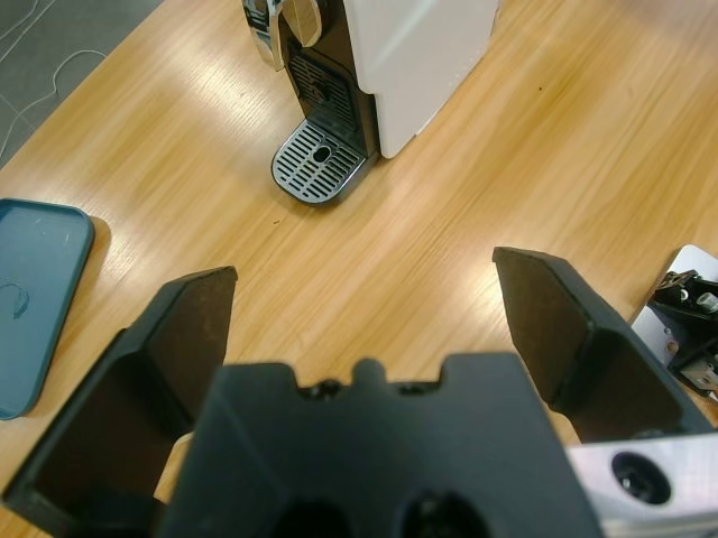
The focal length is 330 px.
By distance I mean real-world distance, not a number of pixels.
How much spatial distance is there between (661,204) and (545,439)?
0.388 metres

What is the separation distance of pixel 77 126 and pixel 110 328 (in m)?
0.279

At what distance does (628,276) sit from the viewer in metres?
0.305

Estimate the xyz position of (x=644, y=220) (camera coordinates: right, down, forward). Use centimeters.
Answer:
(26.5, -6.7, 31.5)

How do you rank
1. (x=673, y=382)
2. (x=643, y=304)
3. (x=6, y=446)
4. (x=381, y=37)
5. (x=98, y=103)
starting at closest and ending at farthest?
(x=673, y=382), (x=381, y=37), (x=643, y=304), (x=6, y=446), (x=98, y=103)

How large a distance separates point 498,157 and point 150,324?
0.357 m

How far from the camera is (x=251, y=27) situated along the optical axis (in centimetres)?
21.2

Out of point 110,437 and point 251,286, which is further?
point 251,286

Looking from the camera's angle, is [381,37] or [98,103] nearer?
[381,37]

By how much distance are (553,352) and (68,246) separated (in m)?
0.488

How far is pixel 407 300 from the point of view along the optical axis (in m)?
0.323

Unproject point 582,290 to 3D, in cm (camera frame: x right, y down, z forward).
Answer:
(5.3, 0.0, 8.2)

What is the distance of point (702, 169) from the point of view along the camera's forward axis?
31.8cm

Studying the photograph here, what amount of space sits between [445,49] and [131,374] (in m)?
0.340

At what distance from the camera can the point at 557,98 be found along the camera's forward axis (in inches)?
13.87

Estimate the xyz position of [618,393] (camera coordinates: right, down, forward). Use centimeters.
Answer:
(5.4, 2.2, 7.1)

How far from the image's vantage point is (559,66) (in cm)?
36.0

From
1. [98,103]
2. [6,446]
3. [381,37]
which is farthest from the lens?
[98,103]

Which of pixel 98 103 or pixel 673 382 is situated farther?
pixel 98 103

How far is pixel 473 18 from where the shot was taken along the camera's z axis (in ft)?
0.975

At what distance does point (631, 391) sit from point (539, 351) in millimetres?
26

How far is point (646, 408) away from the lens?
2.52 inches

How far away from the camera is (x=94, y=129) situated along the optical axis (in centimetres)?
41.3
